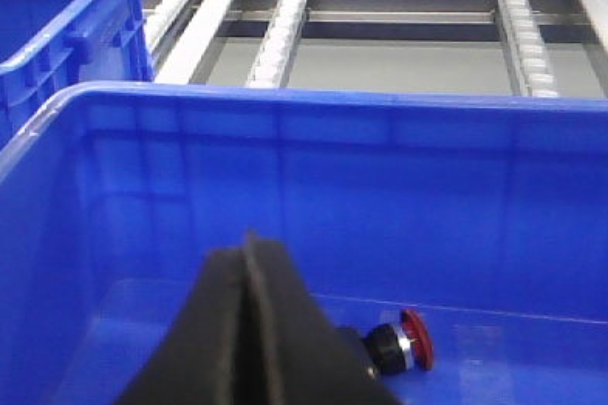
### L/R offset to the blue box seen at column 390, row 129 from the tips? (Unit: millimeters) No need to be exact.
right by 91 mm

### Checking: how far is the blue box seen at column 390, row 129 from my camera right now? (Unit: millimeters) No need to be exact.
approx. 441 mm

